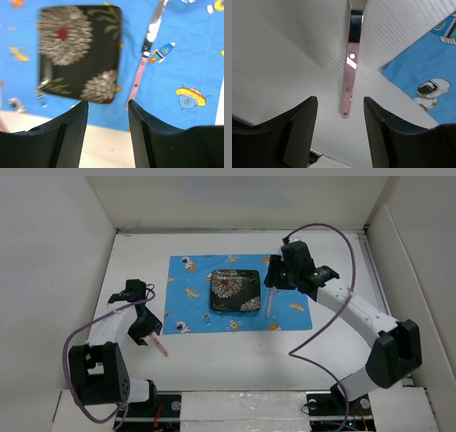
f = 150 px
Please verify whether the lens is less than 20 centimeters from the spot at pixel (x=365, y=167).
No.

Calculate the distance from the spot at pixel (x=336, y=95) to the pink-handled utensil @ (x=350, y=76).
Just about 3.9 centimeters.

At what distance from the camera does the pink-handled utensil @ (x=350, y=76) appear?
It's 17.3 centimeters away.

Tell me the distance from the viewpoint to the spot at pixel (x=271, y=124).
The spot at pixel (x=271, y=124) sits about 8.1 centimeters away.

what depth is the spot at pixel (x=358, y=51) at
Roughly 15.2 centimeters.

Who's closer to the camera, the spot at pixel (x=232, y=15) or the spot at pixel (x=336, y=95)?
The spot at pixel (x=232, y=15) is closest.

